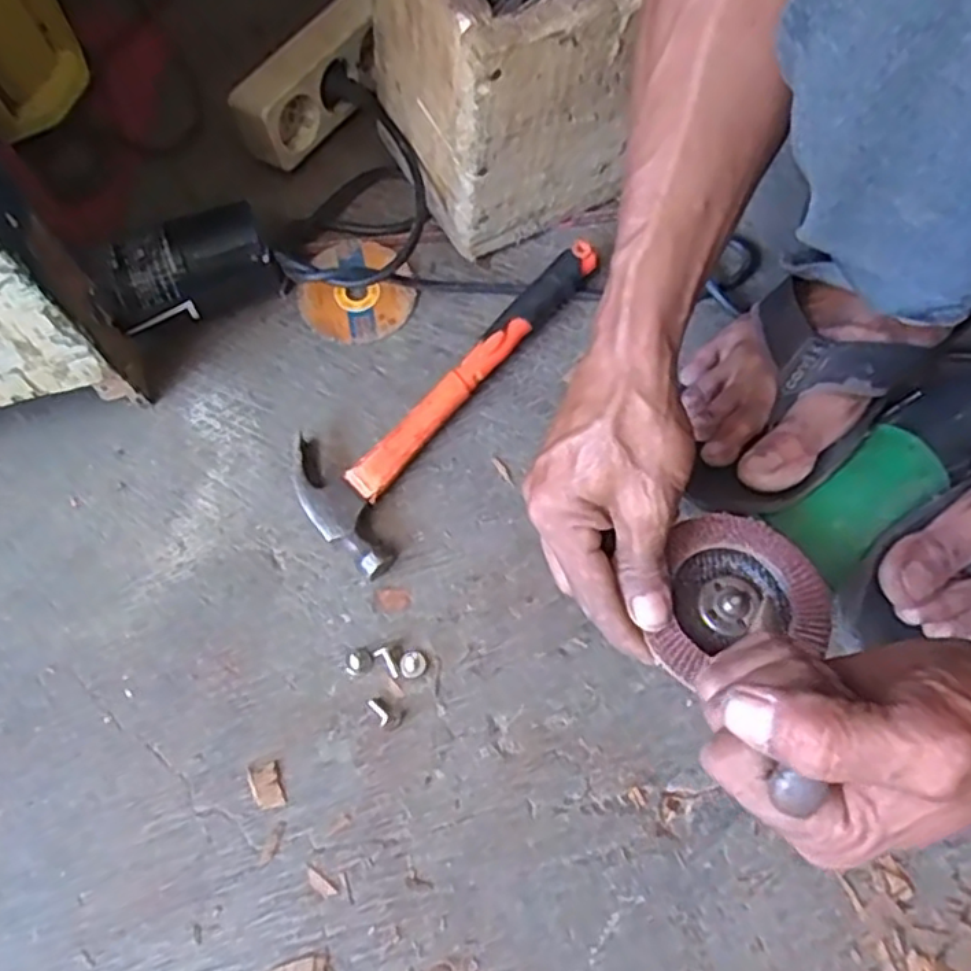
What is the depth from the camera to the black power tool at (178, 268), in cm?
54.2
